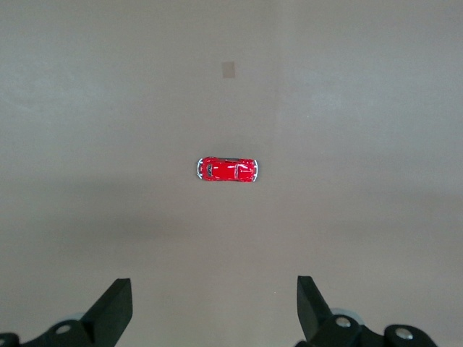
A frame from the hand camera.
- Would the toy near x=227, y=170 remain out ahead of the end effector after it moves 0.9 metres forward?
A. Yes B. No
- B. No
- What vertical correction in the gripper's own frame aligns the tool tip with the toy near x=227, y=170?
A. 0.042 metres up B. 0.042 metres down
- A. 0.042 metres up
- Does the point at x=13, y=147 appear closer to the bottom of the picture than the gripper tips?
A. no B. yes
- A. no
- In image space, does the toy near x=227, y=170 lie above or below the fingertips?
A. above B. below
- A. above
